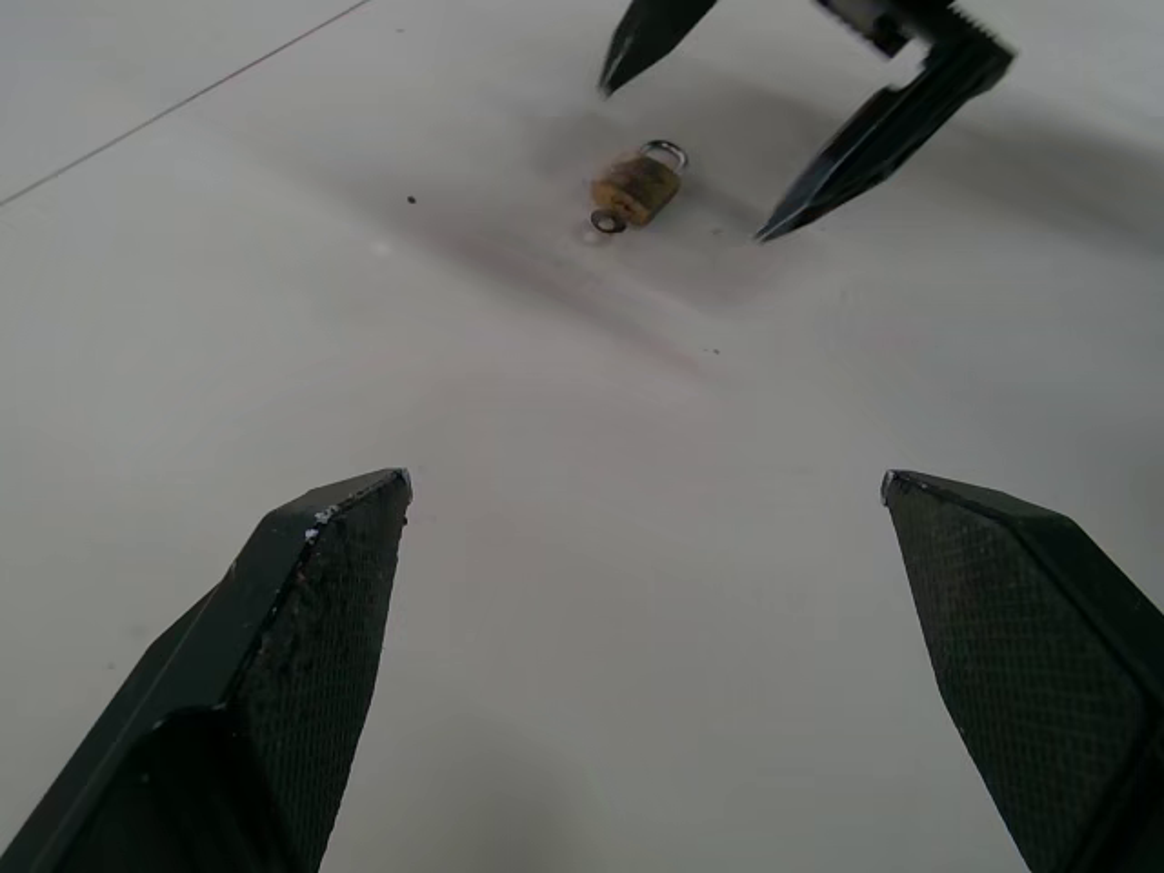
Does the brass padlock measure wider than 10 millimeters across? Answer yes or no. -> Yes
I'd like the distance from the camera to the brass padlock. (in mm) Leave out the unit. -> 243
